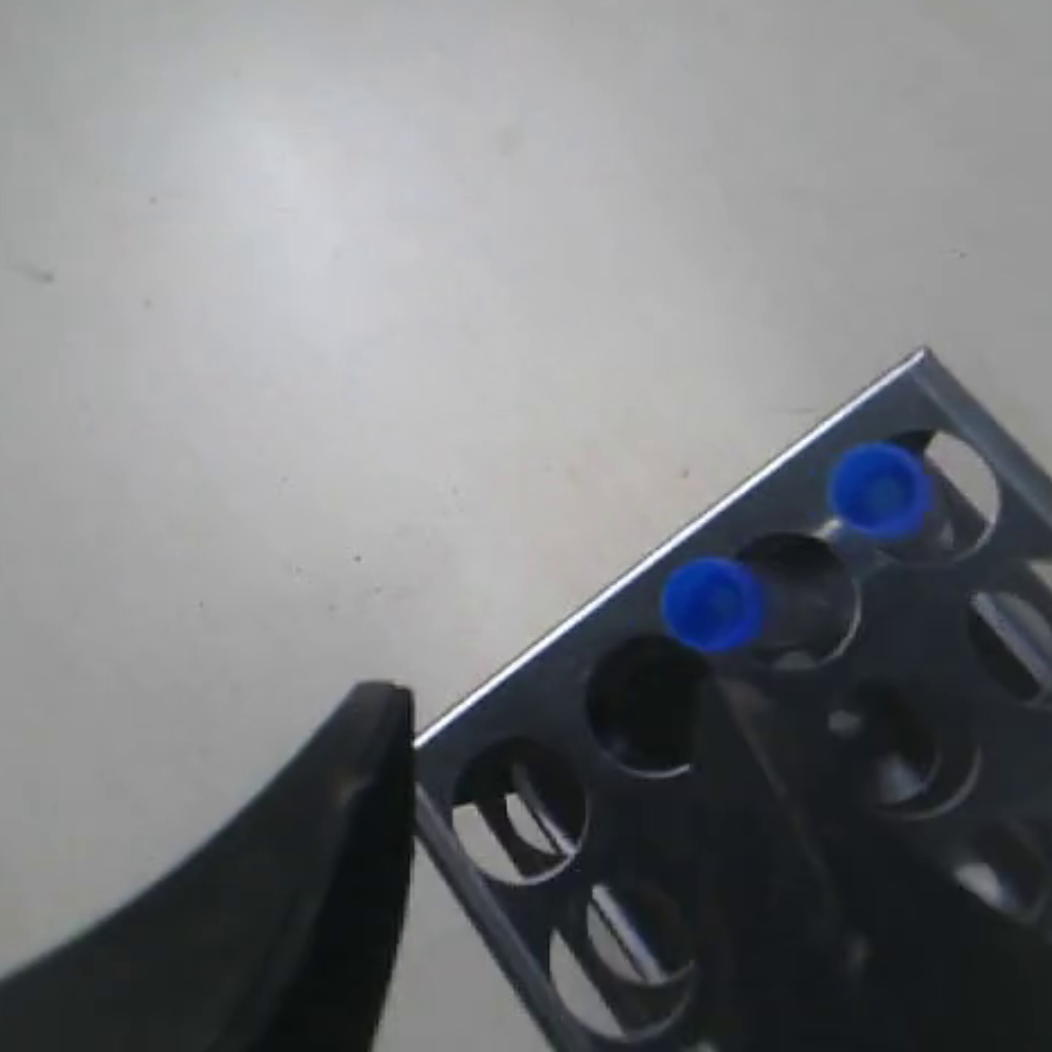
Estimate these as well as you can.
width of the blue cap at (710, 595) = 12 mm
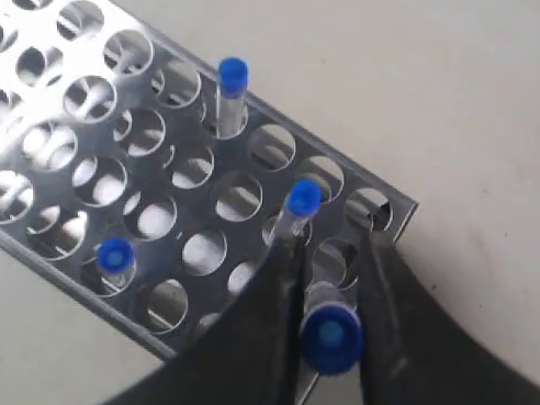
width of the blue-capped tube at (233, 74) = 12 mm
